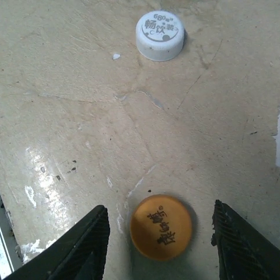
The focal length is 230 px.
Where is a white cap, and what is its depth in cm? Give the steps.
Location: (159, 35)
Endpoints: (136, 35), (184, 35)
Size in pixels = 184 - 136 = 48 px
Real size ≈ 2.9 cm
Depth = focal length × real size / size in pixels = 230 × 2.9 / 48 = 13.9 cm
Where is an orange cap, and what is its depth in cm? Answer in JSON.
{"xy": [161, 226], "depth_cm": 10.7}
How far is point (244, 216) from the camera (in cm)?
11.8
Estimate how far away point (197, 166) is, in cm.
12.4
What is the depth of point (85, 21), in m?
0.15
